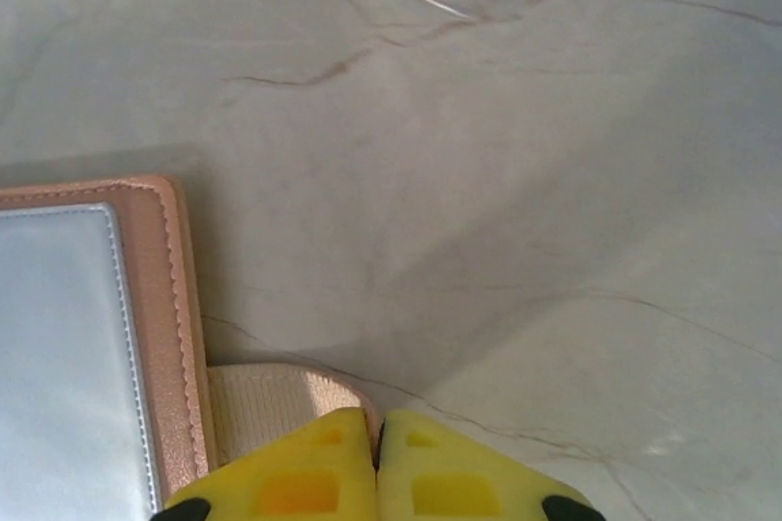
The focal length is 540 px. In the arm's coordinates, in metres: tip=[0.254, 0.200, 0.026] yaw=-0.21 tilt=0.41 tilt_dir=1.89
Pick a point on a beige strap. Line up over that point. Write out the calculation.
Beige strap: pixel (272, 395)
Spot straight below the gripper: (391, 403)
Error right in the picture ≈ -0.025 m
Error up in the picture ≈ 0.001 m
Picture right, in the arm's axes = (cos(yaw), sin(yaw)) = (cos(-0.21), sin(-0.21)) = (0.978, -0.208)
Picture up, in the arm's axes = (-sin(yaw), cos(yaw)) = (0.208, 0.978)
Move = error right × picture right + error up × picture up = -0.025 × (0.978, -0.208) + 0.001 × (0.208, 0.978) = (-0.024, 0.006) m
New position = tip + move = (0.254, 0.200) + (-0.024, 0.006) = (0.230, 0.206) m
Length of the move = √((-0.024)² + 0.006²) = 0.025 m
Lined up before moving (within 0.02 m)? 0.025 ≥ 0.02, so no
